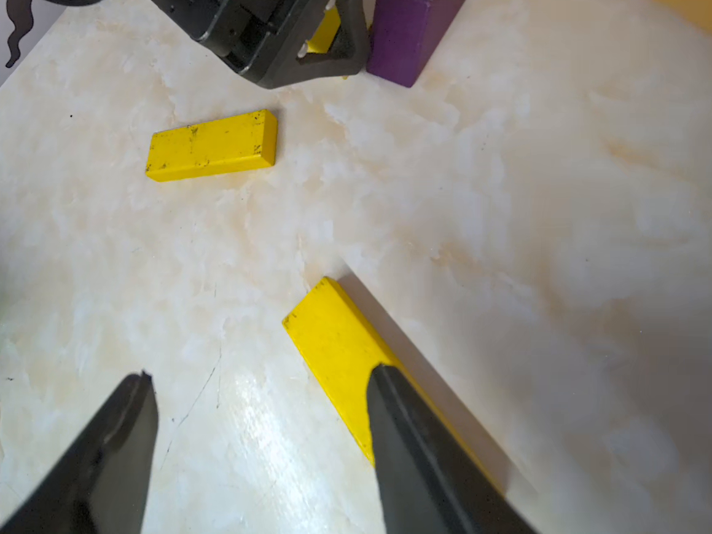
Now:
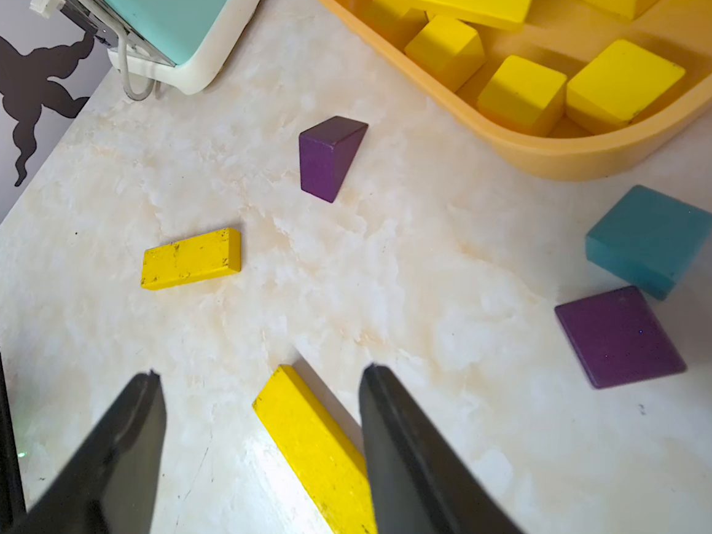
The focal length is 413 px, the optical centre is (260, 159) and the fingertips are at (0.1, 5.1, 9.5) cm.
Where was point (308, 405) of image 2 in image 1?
[362, 329]
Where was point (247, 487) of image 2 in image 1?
[264, 420]
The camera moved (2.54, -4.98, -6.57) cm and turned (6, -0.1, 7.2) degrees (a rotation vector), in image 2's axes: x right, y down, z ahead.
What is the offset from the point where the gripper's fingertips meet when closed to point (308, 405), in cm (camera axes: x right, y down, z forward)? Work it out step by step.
Same point in image 1: (362, 329)
Lens distortion: small
Corrected for the turn = (362, 329) rotated by (-6, 0.1, -7.2) degrees = (392, 367)
Parallax in x = 392 − 308 = 84 px
Pixels from centre = 392 − 260 = 132 px
Depth = (focal length × move right − pixels from centre × move ahead) ÷ parallax = (413 × 2.54 − 132 × (-6.57)) ÷ 84 = (1049.02 − (-867.24)) ÷ 84 = 1916.26 ÷ 84 = 22.8 cm
Right of the camera ≈ 2.6 cm
Down from the camera ≈ 12.7 cm
Offset = (right, down, depth) − fingertips = (2.6, 12.7, 22.8) − (0.1, 5.1, 9.5) = (2.5, 7.6, 13.3) cm
Would the fingertips close on that exact spot? no
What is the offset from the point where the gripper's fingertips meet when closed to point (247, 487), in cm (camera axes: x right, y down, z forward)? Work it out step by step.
Same point in image 1: (264, 420)
Lens distortion: small
Corrected for the turn = (264, 420) rotated by (-6, 0.1, -7.2) degrees = (303, 482)
Parallax in x = 303 − 247 = 56 px
Pixels from centre = 303 − 260 = 43 px
Depth = (focal length × move right − pixels from centre × move ahead) ÷ parallax = (413 × 2.54 − 43 × (-6.57)) ÷ 56 = (1049.02 − (-282.51)) ÷ 56 = 1331.53 ÷ 56 = 23.8 cm
Right of the camera ≈ -0.8 cm
Down from the camera ≈ 17.7 cm
Offset = (right, down, depth) − fingertips = (-0.8, 17.7, 23.8) − (0.1, 5.1, 9.5) = (-0.9, 12.6, 14.3) cm
Would the fingertips close on that exact spot? no
